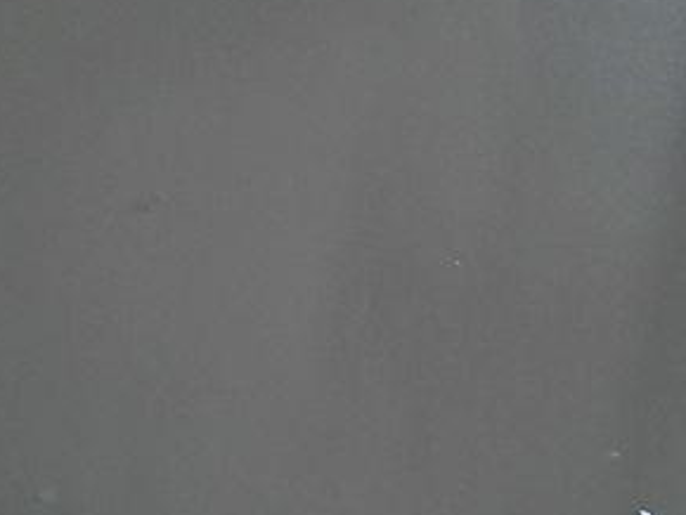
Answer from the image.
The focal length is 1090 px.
true distance the spot at (441, 225) to the spot at (642, 251) - 6.0 centimetres
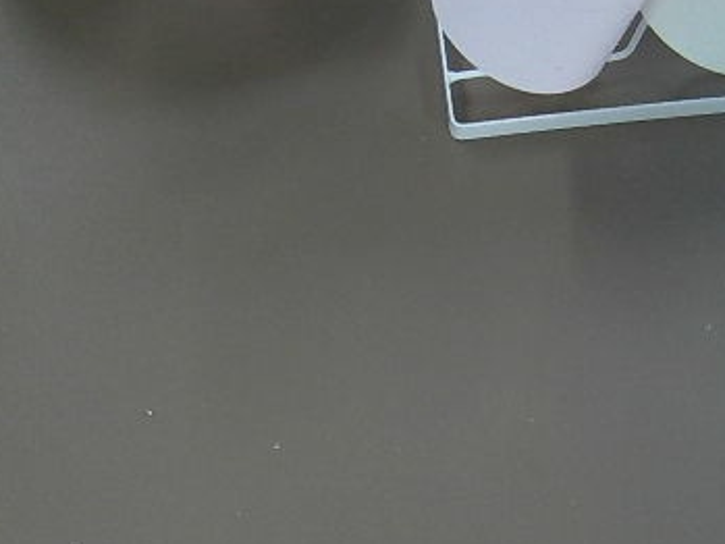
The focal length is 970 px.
true distance the spot at (133, 167) to the spot at (424, 437) - 18.4 centimetres
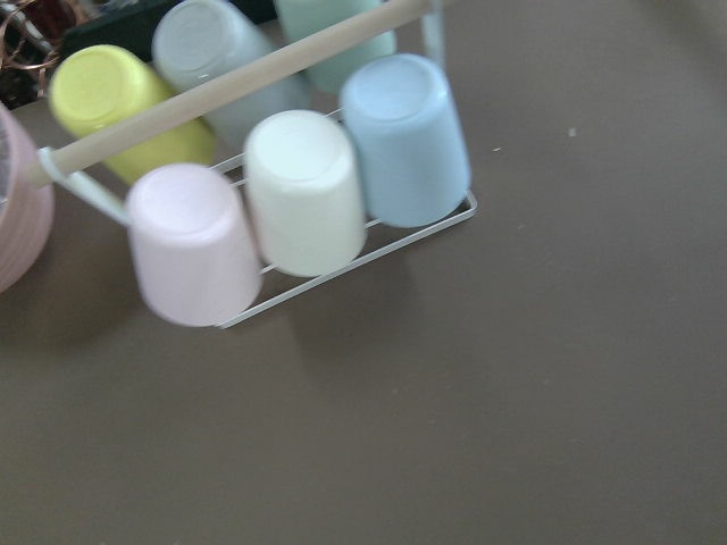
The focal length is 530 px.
true distance the spot at (691, 509) to the spot at (416, 327) - 21.9 centimetres
